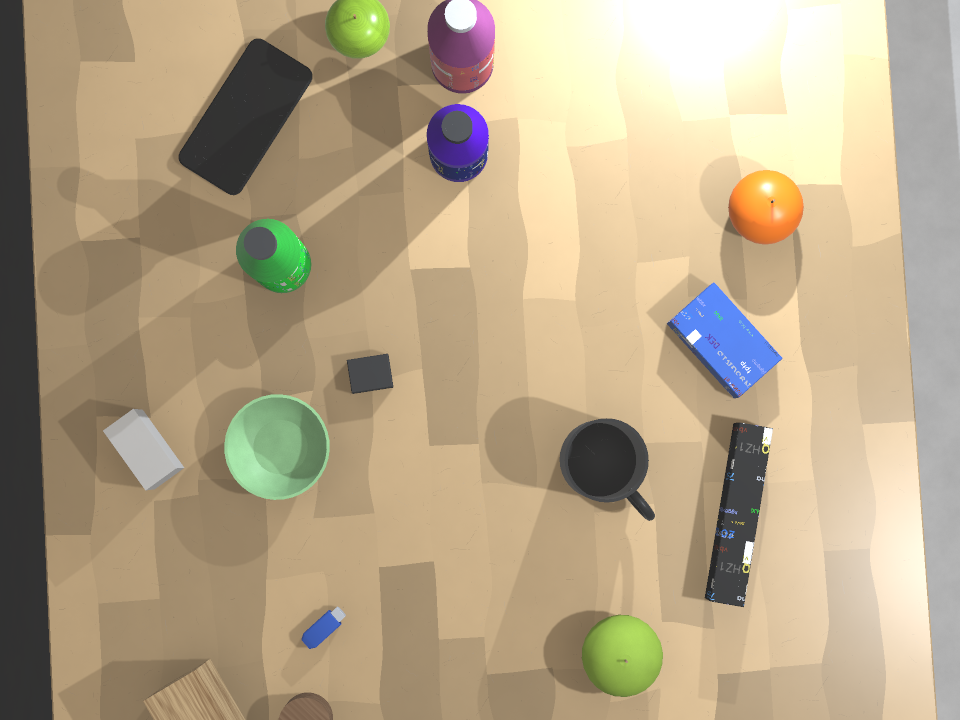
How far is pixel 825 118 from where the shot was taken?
66.64 inches

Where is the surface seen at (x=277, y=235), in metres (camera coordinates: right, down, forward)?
(-0.194, -0.119, 1.533)

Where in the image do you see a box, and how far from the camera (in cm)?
(724, 341), 164.4 cm

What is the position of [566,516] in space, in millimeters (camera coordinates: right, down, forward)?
(90, 163, 1669)

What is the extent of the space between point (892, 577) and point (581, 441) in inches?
13.87

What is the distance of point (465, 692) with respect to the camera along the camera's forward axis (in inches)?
65.28

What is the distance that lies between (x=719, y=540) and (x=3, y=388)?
96.0 cm

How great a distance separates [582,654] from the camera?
162.0 cm

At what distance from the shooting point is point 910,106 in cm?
239.4

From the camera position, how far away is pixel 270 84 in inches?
66.34

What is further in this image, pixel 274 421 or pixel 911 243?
pixel 911 243

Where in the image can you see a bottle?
[461, 45]

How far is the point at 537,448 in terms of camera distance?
167.2cm

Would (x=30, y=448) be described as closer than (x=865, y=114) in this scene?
No

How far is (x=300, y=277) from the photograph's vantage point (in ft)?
5.370

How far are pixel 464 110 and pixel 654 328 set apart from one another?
0.307 metres

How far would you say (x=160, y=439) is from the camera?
5.421 feet

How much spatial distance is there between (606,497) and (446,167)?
37.0cm

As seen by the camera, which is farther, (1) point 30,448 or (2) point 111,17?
(1) point 30,448
